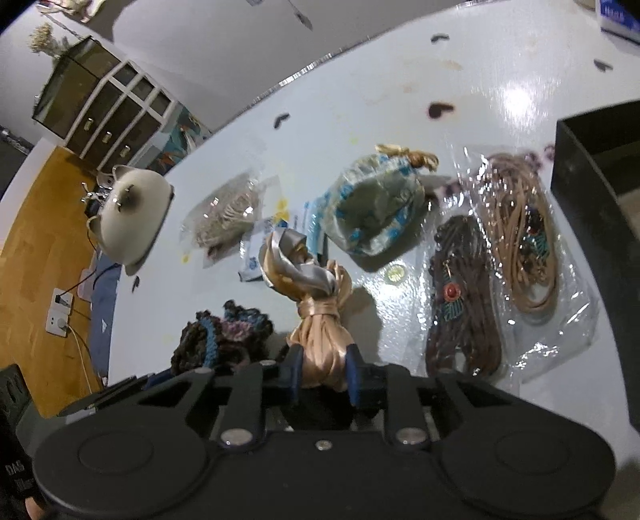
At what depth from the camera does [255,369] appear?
0.09m

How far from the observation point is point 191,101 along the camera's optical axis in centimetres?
91.9

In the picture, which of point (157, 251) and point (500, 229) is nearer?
point (500, 229)

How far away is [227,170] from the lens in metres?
0.40

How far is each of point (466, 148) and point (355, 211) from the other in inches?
4.71

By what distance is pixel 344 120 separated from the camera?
0.31 meters

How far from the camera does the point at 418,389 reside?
0.08 metres

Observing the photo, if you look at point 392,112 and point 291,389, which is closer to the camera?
point 291,389

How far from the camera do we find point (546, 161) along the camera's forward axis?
0.18 meters

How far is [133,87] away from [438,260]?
3.480 feet

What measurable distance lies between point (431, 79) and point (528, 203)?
8.10 inches

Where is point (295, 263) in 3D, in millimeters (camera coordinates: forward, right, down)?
(152, -16, -7)

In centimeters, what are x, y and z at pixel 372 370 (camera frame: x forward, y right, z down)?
(9.7, 1.5, 3.1)

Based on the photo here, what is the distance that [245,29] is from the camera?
717 millimetres

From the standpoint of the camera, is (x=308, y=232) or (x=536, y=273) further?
(x=308, y=232)

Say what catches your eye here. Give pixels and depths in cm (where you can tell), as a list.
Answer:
- black box [596,223]
- blue-patterned pouch [376,208]: 20.2 cm

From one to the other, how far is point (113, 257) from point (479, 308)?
54.5cm

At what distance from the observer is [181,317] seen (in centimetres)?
33.1
